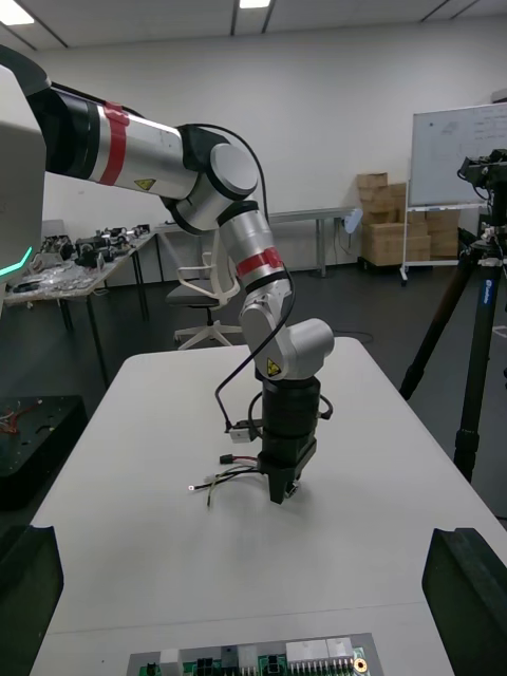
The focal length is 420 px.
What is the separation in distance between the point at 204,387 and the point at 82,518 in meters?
0.466

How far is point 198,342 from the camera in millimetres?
3212

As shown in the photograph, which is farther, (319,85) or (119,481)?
(319,85)

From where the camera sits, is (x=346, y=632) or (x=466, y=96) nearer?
(x=346, y=632)

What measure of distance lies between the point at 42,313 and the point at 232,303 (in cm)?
202.4

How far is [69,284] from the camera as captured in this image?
247.9 cm

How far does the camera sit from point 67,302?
4.150 metres

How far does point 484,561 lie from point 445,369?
9.691 feet

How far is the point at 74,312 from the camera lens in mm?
4245

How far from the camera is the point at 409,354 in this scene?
2910mm

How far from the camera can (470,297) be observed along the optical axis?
3.982m

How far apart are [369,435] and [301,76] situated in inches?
187.56

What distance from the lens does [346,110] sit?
461.7 cm

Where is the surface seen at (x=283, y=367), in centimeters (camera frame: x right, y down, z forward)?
(4.8, 3.7, 55.5)

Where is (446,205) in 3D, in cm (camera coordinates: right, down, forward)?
(208.1, -140.4, 432.2)

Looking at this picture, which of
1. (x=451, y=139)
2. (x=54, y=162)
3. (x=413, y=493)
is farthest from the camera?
(x=451, y=139)

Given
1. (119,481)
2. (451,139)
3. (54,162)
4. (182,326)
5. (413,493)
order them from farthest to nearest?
(451,139) > (182,326) > (119,481) > (413,493) > (54,162)

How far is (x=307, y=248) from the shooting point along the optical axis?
16.813 feet

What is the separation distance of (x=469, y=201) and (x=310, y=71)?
7.225ft

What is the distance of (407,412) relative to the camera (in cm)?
89.4

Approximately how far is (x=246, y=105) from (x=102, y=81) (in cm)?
155.1

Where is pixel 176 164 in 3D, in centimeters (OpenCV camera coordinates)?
(-9.0, -22.3, 52.7)
